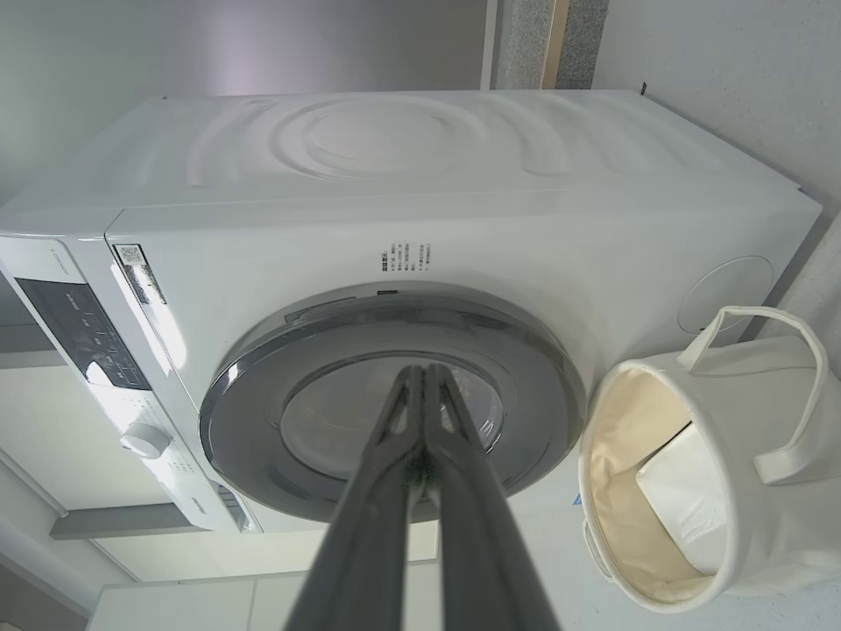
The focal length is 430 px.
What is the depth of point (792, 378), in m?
0.42
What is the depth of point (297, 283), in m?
0.42
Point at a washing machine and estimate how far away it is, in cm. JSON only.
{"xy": [278, 246], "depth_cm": 39.2}
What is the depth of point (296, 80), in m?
1.17
